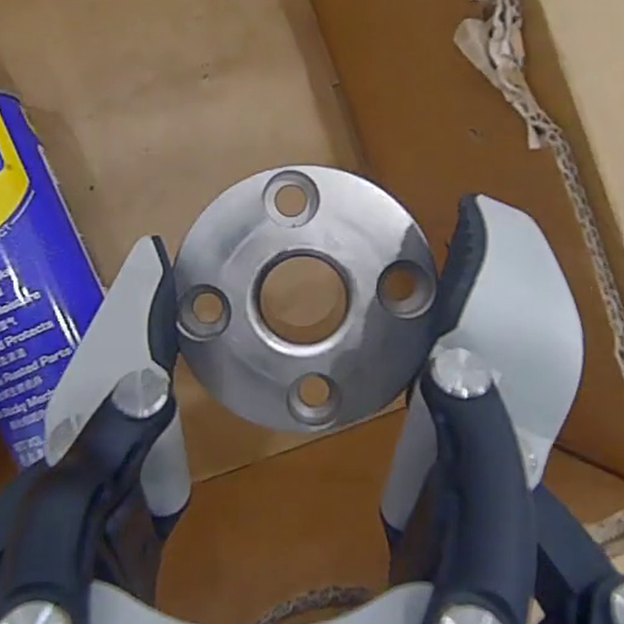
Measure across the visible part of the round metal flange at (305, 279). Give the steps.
Real size ≈ 5.5 cm
Endpoints: (297, 165), (316, 431)
Apparent size = √((316 − 297)² + (431 − 165)²) = 267 px
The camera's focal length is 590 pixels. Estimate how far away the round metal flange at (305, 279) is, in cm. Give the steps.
Distance from the camera = focal length × real size ÷ apparent size = 590 × 5.5 ÷ 267 = 12.2 cm
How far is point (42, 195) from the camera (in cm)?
24.0
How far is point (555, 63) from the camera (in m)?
0.162
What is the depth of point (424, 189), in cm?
25.8
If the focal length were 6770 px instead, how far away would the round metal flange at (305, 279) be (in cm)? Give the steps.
Distance from the camera = focal length × real size ÷ apparent size = 6770 × 5.5 ÷ 267 = 139.5 cm
